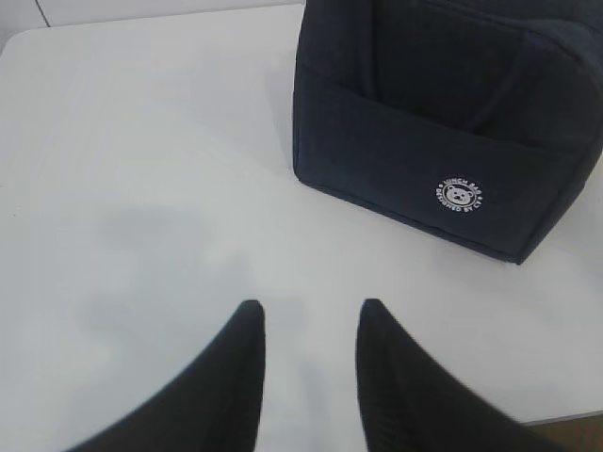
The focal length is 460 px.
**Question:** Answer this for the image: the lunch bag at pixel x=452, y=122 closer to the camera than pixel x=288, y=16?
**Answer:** yes

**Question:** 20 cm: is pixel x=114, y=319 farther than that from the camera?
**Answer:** yes

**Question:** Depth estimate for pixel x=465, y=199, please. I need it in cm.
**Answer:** Around 32.7 cm.

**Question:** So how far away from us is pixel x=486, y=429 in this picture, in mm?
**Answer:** The camera is 65 mm from pixel x=486, y=429.

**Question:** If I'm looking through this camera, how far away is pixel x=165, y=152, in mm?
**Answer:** Looks like 432 mm.

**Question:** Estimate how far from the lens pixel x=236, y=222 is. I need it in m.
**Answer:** Somewhere near 0.383 m.

